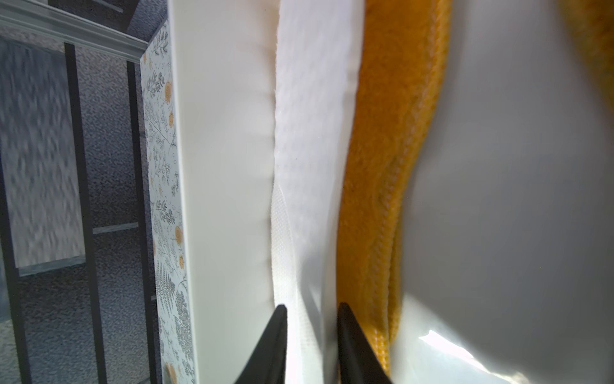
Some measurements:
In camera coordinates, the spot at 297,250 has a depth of 10.1 cm.
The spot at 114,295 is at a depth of 45.2 cm.
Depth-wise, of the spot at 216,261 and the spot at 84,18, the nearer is the spot at 216,261.
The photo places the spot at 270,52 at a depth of 11.4 cm.
